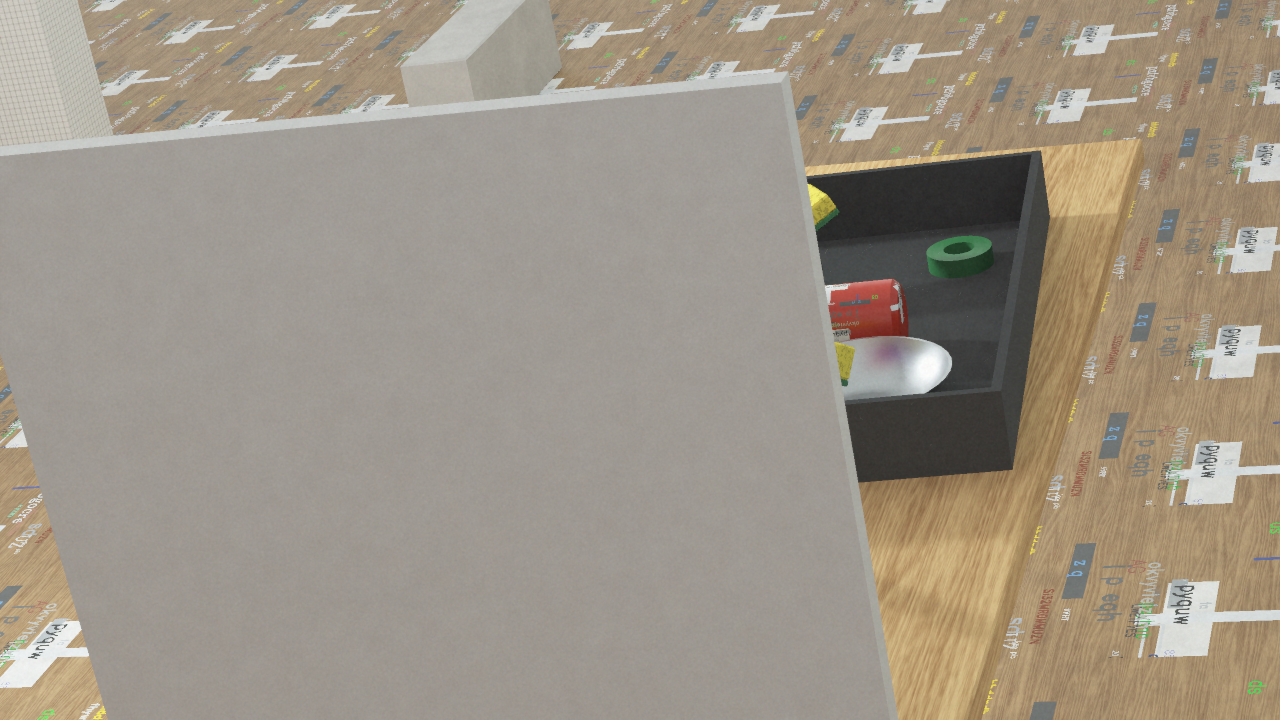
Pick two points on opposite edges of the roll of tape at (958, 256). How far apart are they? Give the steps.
Actual size ~ 6.5 cm
Endpoints: (928, 262), (992, 251)
Apparent size = sqrt((992 - 928)**2 + (262 - 251)**2) = 65 px
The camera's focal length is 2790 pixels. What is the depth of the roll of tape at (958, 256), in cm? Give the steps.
Distance = focal length * actual size / apparent size = 2790 * 6.5 / 65 = 279.0 cm
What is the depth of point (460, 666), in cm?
182.9
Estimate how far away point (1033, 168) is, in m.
2.853
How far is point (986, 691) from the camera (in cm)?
210.1
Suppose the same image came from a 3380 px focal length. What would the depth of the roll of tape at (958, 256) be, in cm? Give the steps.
Distance = focal length * actual size / apparent size = 3380 * 6.5 / 65 = 338.0 cm
